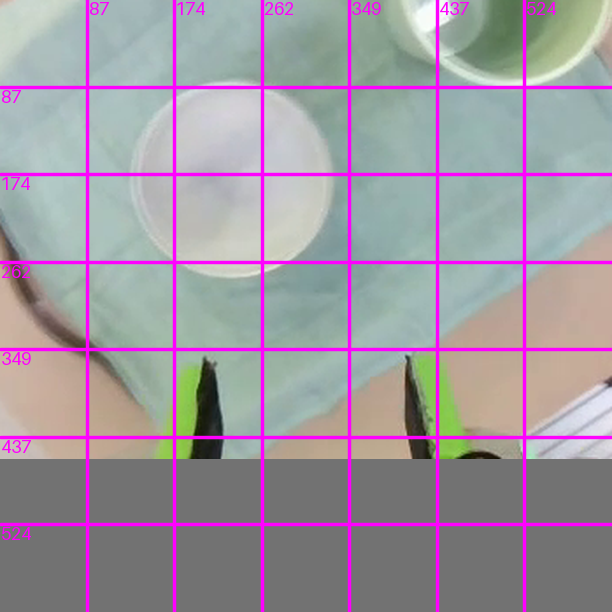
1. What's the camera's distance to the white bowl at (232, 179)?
41.2 cm
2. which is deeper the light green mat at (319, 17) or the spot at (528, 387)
The spot at (528, 387)
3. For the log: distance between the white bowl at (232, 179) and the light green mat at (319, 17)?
11.7 cm
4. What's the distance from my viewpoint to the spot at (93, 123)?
40.8 cm
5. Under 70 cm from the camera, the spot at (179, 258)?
Yep
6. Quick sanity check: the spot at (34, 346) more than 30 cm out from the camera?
Yep
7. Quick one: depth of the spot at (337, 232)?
41.9 cm
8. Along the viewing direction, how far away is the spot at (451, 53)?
38.4 cm
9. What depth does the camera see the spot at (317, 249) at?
42.2 cm
